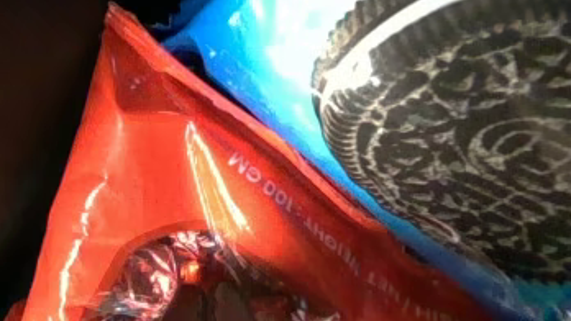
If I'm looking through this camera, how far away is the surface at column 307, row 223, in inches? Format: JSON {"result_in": 3.2}
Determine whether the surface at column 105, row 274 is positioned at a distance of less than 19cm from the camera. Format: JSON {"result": true}
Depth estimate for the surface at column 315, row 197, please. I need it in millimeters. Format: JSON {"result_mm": 81}
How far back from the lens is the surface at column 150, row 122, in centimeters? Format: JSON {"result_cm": 7.8}
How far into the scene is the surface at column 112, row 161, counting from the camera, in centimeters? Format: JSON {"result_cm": 7.8}
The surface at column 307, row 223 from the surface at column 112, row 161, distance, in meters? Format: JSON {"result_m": 0.031}
